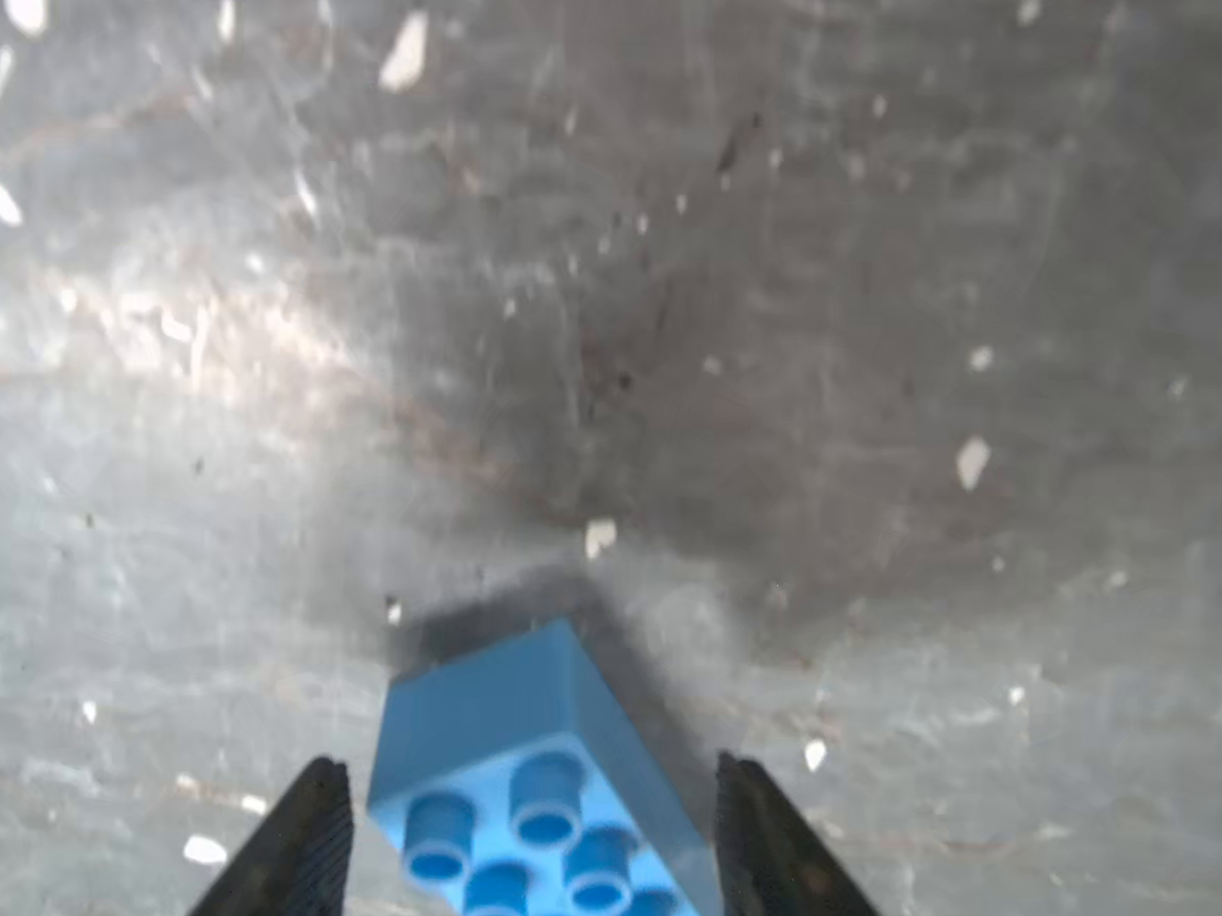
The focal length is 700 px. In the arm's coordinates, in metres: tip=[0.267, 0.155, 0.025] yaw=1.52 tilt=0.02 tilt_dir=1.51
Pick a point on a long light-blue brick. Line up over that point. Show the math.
Long light-blue brick: pixel (546, 802)
Where the gripper would land: (549, 791)
Gap right in the picture: about 0.000 m
Gap up in the picture: about 0.004 m
Picture right, in the arm's axes = (cos(yaw), sin(yaw)) = (cos(1.52), sin(1.52)) = (0.051, 0.999)
Picture up, in the arm's axes = (-sin(yaw), cos(yaw)) = (-0.999, 0.051)
Move = gap right * picture right + gap up * picture up = 0.000 * (0.051, 0.999) + 0.004 * (-0.999, 0.051) = (-0.004, 0.000) m
New position = tip + move = (0.267, 0.155) + (-0.004, 0.000) = (0.263, 0.155) m
Distance to move = sqrt((-0.004)^2 + 0.000^2) = 0.004 m
Already lined up (within 0.02 m)? 0.004 < 0.02, so yes
